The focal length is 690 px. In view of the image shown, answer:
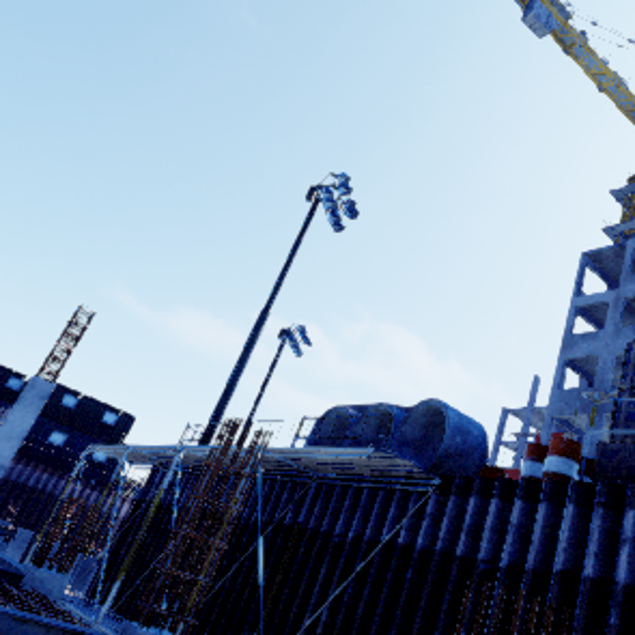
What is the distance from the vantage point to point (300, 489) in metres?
15.7

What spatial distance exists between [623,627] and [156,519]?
15971mm

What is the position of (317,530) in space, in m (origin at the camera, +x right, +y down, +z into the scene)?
(0.18, 4.20, 14.59)

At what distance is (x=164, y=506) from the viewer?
21.5 meters

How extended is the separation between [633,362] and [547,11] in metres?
54.8

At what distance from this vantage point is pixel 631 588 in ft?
26.8

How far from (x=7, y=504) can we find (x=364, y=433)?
34.3 meters

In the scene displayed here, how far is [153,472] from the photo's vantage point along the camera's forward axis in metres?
23.9

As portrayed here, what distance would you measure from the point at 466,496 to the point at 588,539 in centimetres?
267

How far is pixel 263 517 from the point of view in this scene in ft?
54.0

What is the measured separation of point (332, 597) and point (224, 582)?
454cm

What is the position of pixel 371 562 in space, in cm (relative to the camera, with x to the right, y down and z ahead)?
(110, 429, 1273)

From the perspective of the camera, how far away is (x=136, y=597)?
65.4 feet

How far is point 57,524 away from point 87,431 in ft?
133

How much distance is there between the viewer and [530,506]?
399 inches

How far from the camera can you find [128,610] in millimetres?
20141

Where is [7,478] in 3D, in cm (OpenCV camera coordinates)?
(-1678, 881, 4475)

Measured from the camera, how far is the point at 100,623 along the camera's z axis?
57.0ft
